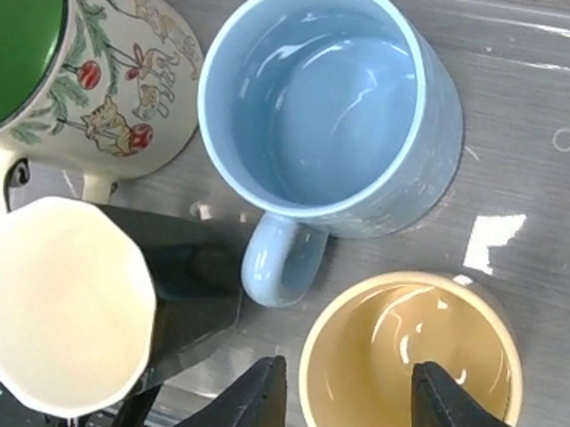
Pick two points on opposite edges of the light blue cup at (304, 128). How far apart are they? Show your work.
Real size: about 9.1 cm
Edge pixels: (227, 181), (427, 45)
Size in the image = sqrt((427 - 227)^2 + (181 - 45)^2) = 242 px
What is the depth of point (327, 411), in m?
0.245
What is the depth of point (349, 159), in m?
0.318
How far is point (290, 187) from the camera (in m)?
0.317
